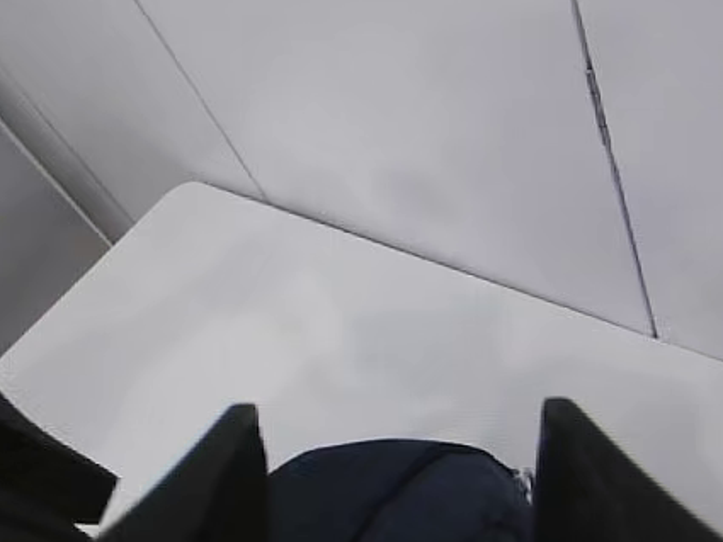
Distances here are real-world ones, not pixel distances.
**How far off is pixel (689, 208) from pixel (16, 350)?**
about 616 mm

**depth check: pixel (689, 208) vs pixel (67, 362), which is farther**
pixel (67, 362)

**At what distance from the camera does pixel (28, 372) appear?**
about 751 mm

